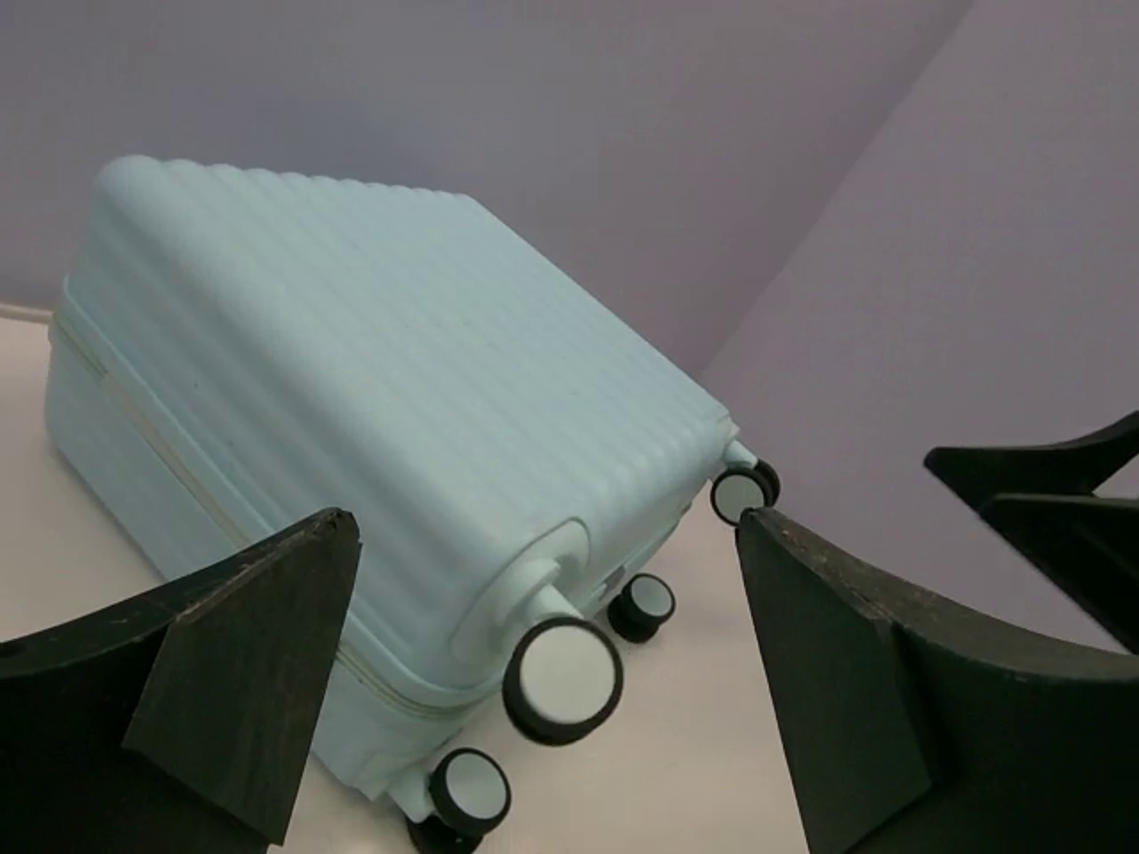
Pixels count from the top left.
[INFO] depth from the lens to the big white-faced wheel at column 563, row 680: 33 cm.
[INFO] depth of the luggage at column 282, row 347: 39 cm.
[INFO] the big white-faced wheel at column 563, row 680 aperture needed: 5 cm.
